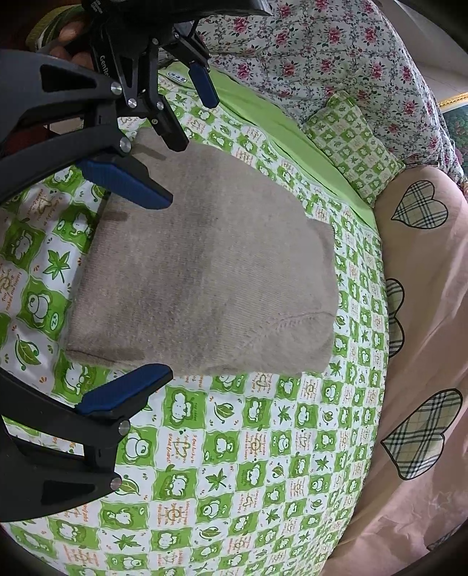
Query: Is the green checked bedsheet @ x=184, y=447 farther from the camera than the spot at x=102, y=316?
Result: yes
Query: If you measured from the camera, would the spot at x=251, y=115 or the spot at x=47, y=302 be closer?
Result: spot at x=47, y=302
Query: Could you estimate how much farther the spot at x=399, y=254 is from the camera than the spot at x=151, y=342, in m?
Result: 0.309
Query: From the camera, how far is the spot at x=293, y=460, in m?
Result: 0.223
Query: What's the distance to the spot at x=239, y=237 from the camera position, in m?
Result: 0.184
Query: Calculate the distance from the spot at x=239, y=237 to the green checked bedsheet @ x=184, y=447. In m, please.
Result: 0.191
